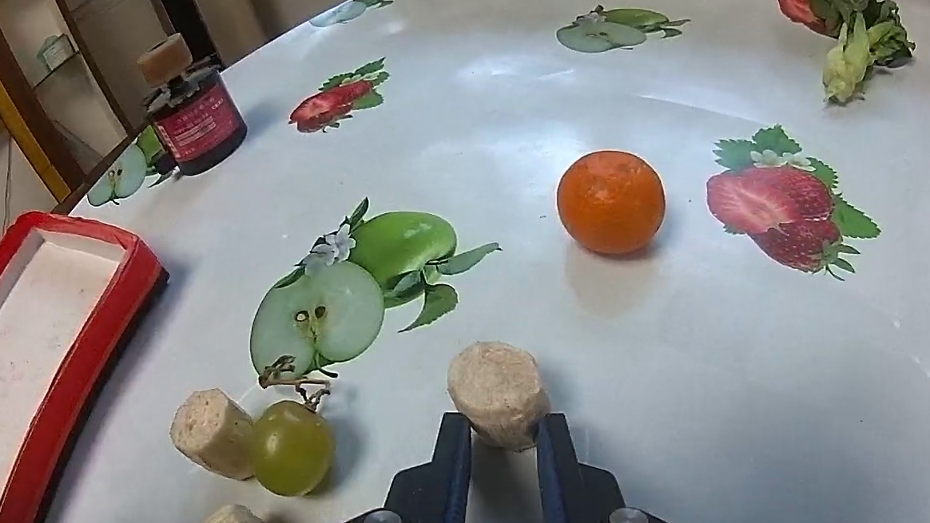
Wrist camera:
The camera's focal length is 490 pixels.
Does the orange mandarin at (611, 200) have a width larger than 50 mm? no
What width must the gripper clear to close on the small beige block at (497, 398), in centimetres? around 2.2 cm
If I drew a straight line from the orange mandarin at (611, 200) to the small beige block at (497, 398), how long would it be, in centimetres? around 7.4 cm
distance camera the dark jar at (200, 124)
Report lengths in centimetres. around 25.6 cm
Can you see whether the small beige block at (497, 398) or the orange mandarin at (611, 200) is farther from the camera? the orange mandarin
